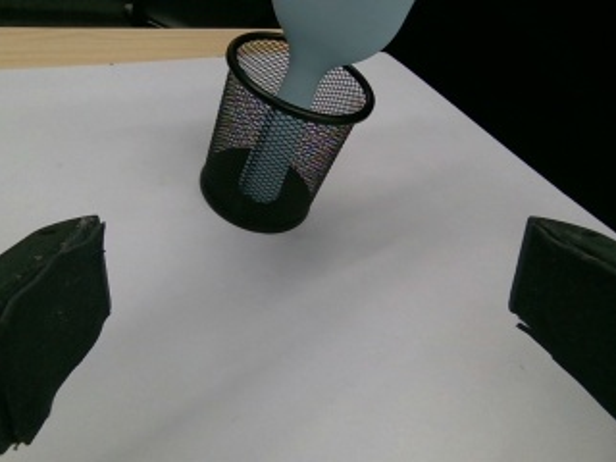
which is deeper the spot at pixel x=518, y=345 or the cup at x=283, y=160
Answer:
The spot at pixel x=518, y=345 is farther.
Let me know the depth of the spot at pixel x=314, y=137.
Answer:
Close to 23.1 centimetres.
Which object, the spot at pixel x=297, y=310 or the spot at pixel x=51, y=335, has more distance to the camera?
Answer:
The spot at pixel x=297, y=310.
